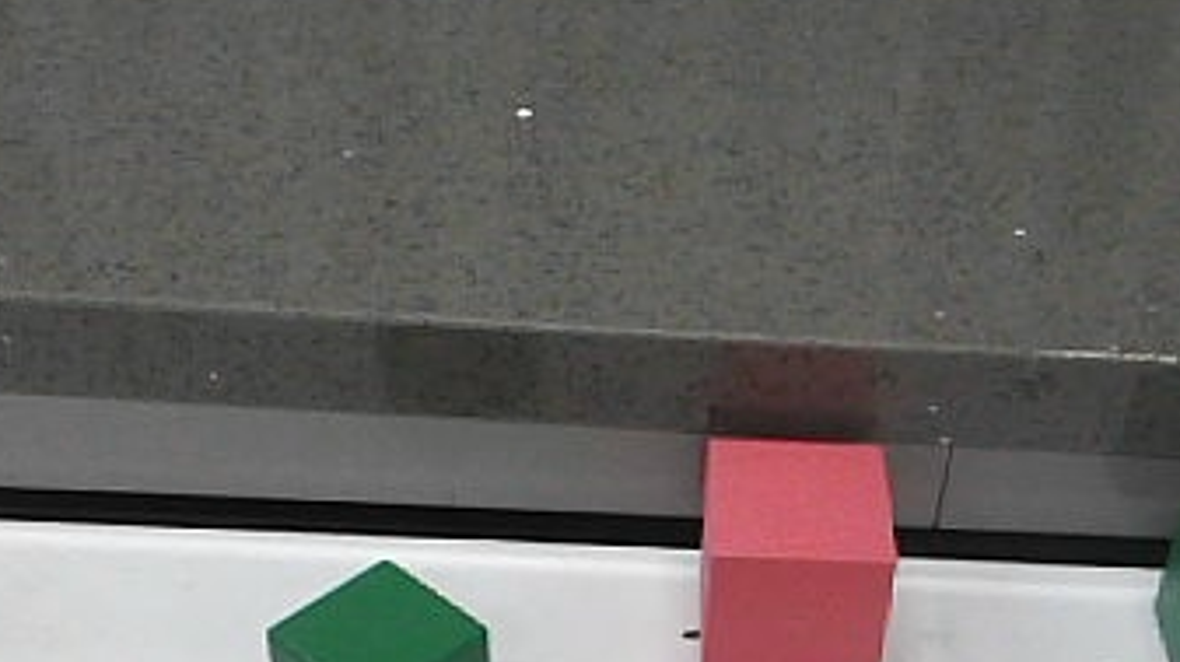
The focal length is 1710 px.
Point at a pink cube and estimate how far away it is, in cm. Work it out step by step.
Position in the image: (796, 562)
Opposite edges: (706, 563), (894, 569)
Size in pixels = sqrt((894 - 706)^2 + (569 - 563)^2) = 188 px
True size: about 5.9 cm
Distance = focal length * true size / size in pixels = 1710 * 5.9 / 188 = 53.7 cm
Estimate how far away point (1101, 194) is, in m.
0.654
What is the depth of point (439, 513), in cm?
62.9
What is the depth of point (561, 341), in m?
0.569
